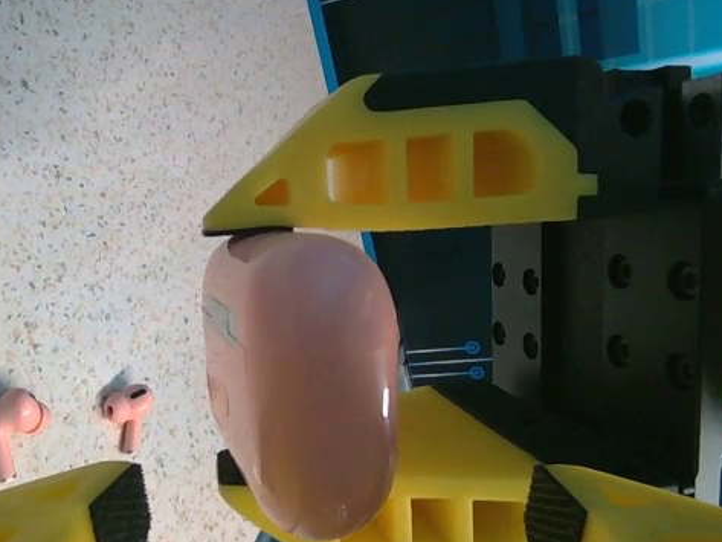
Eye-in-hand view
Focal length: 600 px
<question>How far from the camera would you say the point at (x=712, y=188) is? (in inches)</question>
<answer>about 3.9 in</answer>
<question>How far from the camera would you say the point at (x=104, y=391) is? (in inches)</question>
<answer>about 10.3 in</answer>
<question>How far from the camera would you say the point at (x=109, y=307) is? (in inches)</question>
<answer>about 10.6 in</answer>
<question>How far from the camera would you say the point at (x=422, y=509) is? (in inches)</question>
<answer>about 4.3 in</answer>
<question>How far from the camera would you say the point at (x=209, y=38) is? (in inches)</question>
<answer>about 15.2 in</answer>
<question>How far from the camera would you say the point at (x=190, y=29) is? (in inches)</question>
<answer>about 14.3 in</answer>
